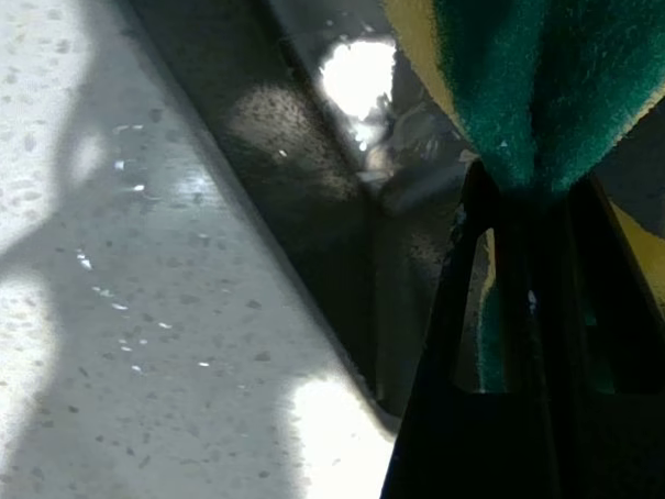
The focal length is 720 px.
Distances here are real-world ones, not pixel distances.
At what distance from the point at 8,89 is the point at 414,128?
0.793ft

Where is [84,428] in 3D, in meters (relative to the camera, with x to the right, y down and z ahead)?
(-0.083, 0.061, 0.271)

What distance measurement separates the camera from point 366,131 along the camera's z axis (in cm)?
43.2

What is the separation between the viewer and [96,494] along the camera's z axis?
28.0 centimetres

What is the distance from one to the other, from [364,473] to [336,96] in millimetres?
238

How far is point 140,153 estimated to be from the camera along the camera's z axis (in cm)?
23.7

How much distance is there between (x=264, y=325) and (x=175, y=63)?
91 mm

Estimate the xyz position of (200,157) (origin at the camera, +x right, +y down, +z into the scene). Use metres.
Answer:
(-0.040, -0.029, 0.235)

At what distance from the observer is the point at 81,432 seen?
271 millimetres

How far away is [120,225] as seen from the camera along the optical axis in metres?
0.245

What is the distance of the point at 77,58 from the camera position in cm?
23.0

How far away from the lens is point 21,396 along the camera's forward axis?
0.268 metres

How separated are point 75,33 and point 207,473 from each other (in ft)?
0.510

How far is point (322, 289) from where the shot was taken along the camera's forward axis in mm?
261

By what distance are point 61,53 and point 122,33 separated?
2.0 centimetres

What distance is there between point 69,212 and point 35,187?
0.012 metres

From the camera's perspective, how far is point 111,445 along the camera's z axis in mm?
273

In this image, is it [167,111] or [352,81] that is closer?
[167,111]

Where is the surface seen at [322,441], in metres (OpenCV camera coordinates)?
(-0.002, 0.068, 0.266)
